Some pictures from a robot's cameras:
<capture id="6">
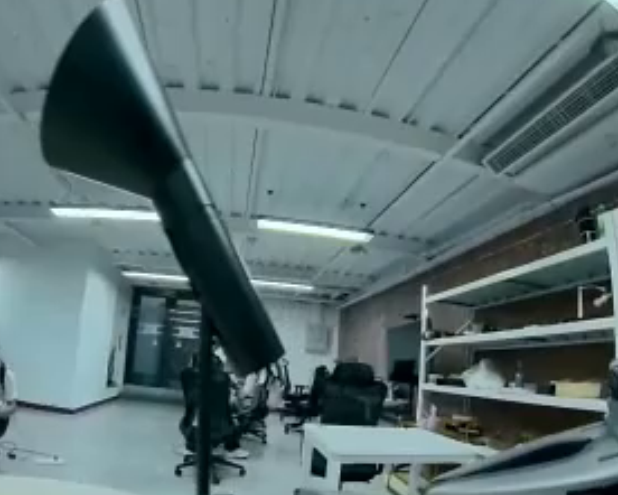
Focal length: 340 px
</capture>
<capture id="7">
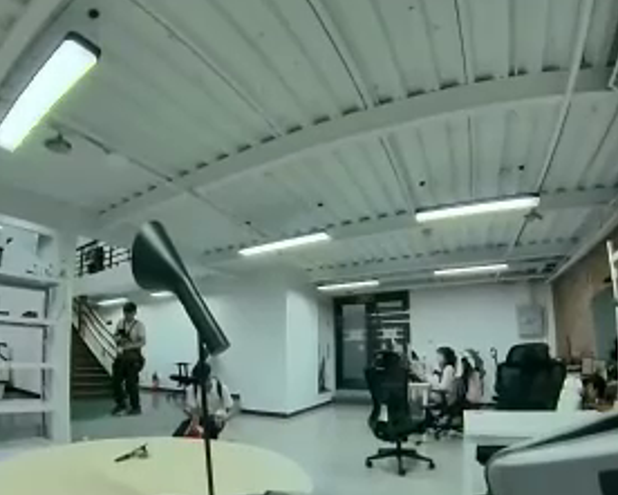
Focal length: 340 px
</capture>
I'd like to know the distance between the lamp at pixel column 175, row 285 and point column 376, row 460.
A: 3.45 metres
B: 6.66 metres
A: 3.45 metres
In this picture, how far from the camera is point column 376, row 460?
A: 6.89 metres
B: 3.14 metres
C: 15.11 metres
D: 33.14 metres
B: 3.14 metres
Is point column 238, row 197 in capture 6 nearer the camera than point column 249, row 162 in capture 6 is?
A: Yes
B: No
B: No
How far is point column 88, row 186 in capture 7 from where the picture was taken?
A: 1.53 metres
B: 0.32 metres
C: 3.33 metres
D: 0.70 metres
C: 3.33 metres
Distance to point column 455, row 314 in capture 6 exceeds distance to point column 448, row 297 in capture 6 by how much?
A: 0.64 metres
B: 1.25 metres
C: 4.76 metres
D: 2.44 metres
A: 0.64 metres
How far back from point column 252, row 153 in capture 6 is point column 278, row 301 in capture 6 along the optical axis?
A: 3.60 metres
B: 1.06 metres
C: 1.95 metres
C: 1.95 metres
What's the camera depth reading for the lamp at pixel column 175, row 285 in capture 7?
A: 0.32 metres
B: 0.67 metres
B: 0.67 metres
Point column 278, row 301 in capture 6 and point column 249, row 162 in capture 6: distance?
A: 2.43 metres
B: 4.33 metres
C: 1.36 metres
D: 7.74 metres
A: 2.43 metres
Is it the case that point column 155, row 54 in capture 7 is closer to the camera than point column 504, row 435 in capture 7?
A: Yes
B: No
B: No
